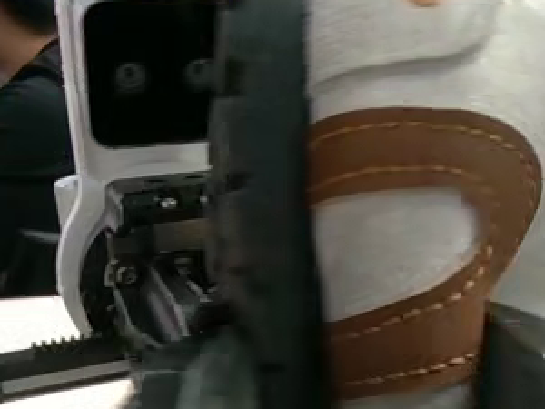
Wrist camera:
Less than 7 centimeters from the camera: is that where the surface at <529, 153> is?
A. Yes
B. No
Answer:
B
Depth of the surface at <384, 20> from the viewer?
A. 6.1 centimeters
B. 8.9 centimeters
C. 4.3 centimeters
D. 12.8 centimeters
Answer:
B
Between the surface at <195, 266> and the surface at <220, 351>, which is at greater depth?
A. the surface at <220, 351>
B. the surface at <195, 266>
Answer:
B
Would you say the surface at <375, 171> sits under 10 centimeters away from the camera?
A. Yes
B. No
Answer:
A
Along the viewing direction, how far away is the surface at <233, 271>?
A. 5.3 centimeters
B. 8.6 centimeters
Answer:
B
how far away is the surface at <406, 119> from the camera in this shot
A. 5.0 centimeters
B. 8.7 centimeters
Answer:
B
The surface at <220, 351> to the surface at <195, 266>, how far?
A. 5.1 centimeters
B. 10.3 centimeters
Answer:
B
